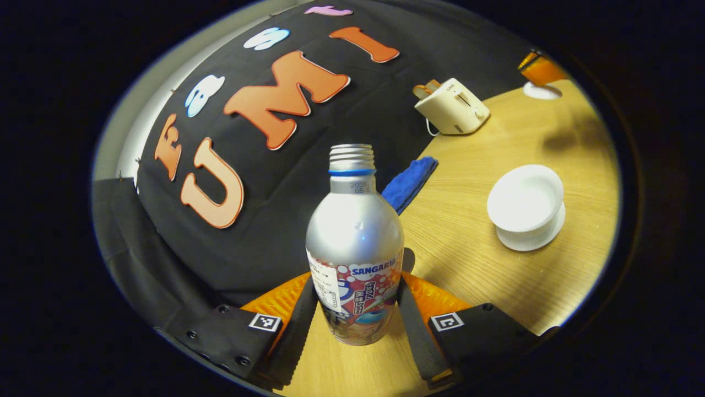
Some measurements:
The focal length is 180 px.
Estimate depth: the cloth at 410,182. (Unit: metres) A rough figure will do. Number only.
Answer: 0.41
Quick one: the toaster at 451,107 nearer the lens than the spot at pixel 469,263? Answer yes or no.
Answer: No.
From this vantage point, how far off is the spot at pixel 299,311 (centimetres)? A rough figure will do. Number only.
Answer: 8
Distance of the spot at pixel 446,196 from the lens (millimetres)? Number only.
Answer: 291
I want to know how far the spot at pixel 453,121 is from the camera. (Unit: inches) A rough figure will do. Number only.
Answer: 15
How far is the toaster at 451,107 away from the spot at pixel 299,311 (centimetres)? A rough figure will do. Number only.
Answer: 50
